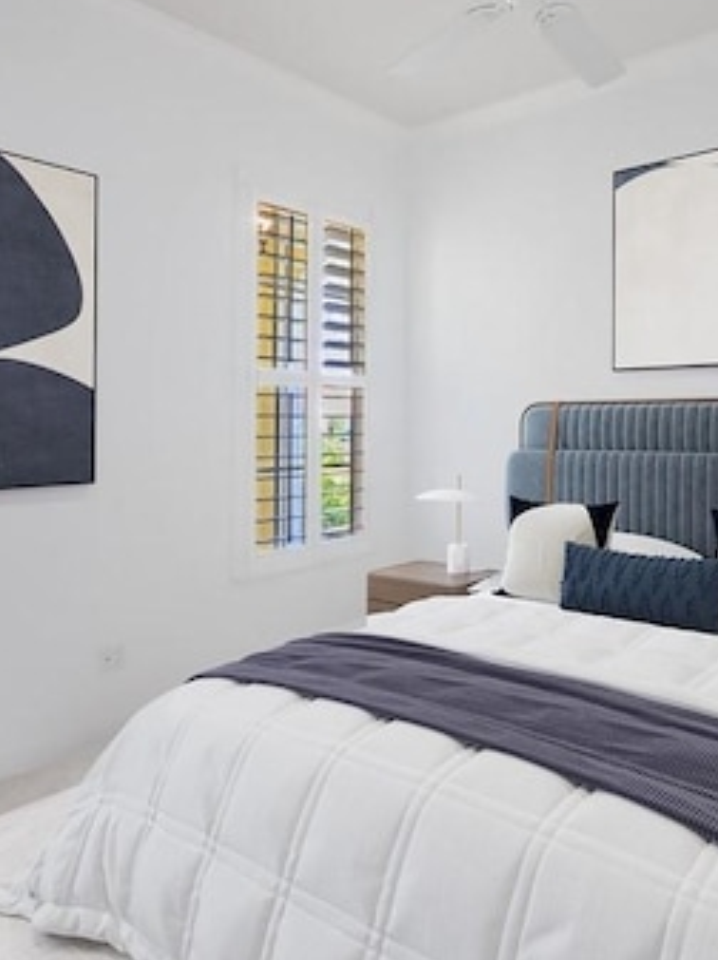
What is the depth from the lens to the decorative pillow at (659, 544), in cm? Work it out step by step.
Edge pixels: (609, 540), (699, 554)
Real size parallel to the image plane ~ 35.2 cm
Size in the image = sqrt((699 - 609)**2 + (554 - 540)**2) = 91 px
Focal length ~ 820 px
Distance = focal length * real size / size in the image = 820 * 35.2 / 91 = 317.2 cm
